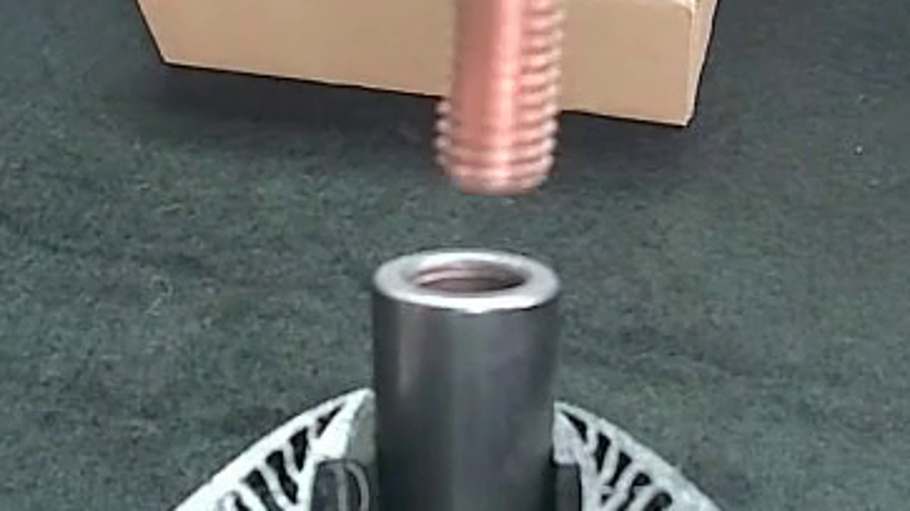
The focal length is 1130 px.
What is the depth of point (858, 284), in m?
0.271
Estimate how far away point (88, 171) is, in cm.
31.4
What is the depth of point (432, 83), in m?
0.321
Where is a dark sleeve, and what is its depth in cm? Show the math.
Pixel: (465, 344)
Edges: (374, 442), (552, 442)
Size in the image = 552 − 374 = 178 px
Real size ≈ 1.9 cm
Distance = focal length × real size / size in the image = 1130 × 1.9 / 178 = 12.1 cm
